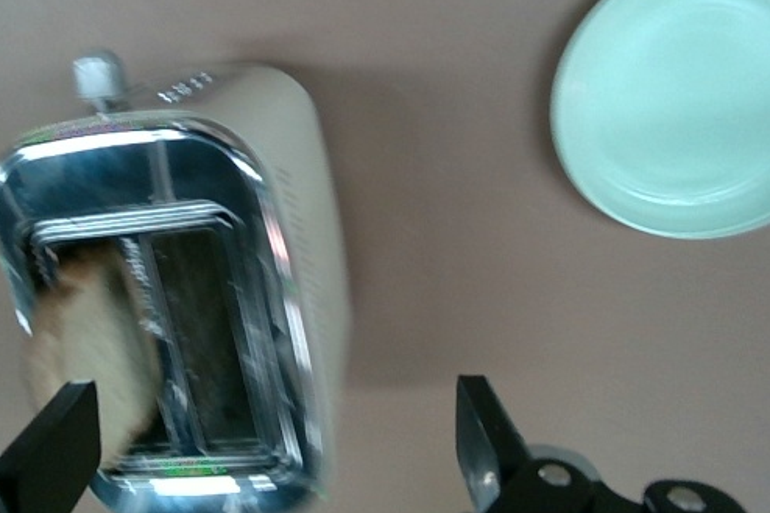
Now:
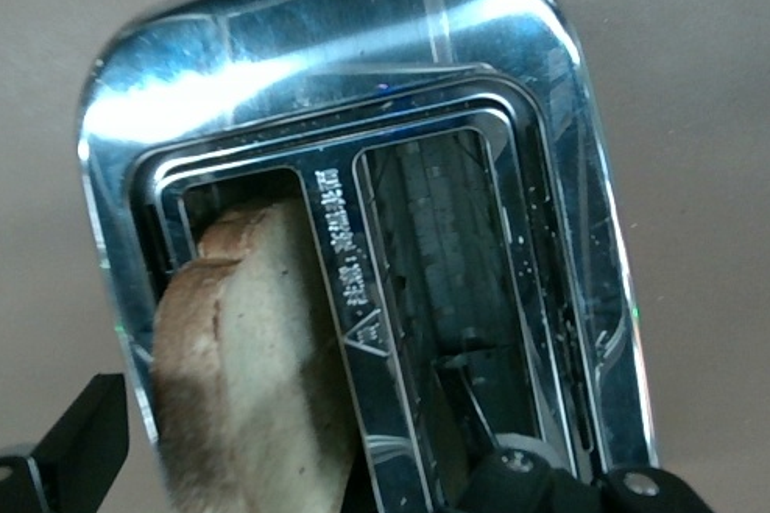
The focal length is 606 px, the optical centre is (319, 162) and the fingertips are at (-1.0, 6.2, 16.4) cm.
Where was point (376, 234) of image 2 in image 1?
[157, 277]
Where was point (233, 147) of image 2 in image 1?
[78, 226]
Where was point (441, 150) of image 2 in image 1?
[199, 234]
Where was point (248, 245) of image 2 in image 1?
[84, 280]
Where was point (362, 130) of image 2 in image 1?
[149, 224]
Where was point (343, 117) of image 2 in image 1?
[138, 217]
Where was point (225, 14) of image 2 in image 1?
[71, 156]
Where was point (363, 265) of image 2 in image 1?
[151, 290]
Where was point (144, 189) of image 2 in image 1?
[28, 239]
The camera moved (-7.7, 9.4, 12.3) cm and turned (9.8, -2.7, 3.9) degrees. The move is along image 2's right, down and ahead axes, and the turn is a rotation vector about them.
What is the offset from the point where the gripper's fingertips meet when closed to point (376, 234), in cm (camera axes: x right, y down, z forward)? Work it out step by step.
Same point in image 1: (157, 277)
Lens distortion: small
Corrected for the turn = (157, 277) rotated by (-9.8, 2.7, -3.9) degrees = (192, 398)
Disparity in x = 192 - 376 = -184 px
Pixels from centre = 192 - 319 = -127 px
Depth = (focal length * move right - pixels from centre * move ahead) / disparity = (606 * (-7.7) - (-127) * 12.3) / (-184) = (-4666.2 - (-1562.1)) / (-184) = -3104.1 / (-184) = 16.9 cm
Right of the camera = (x - centre x) * depth / focal length = (376 - 319) * 16.9 / 606 = 1.6 cm
Down from the camera = (y - centre y) * depth / focal length = (234 - 162) * 16.9 / 606 = 2.0 cm
Offset = (right, down, depth) - fingertips = (1.6, 2.0, 16.9) - (-1.0, 6.2, 16.4) = (2.6, -4.2, 0.5) cm
Between the fingers? no
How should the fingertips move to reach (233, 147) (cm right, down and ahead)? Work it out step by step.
Same point in image 1: (78, 226)
Lens distortion: small
Corrected for the turn = (78, 226) rotated by (-9.8, 2.7, -3.9) degrees = (111, 347)
Disparity in y = 347 - 147 = 200 px
Pixels from centre = 347 - 162 = 185 px
Depth = (focal length * move down - pixels from centre * move ahead) / disparity = (606 * 9.4 - 185 * 12.3) / 200 = (5696.4 - 2275.5) / 200 = 3420.9 / 200 = 17.1 cm
Right of the camera = (x - centre x) * depth / focal length = (233 - 319) * 17.1 / 606 = -2.4 cm
Down from the camera = (y - centre y) * depth / focal length = (147 - 162) * 17.1 / 606 = -0.4 cm
Offset = (right, down, depth) - fingertips = (-2.4, -0.4, 17.1) - (-1.0, 6.2, 16.4) = (-1.4, -6.6, 0.7) cm
Between the fingers? no
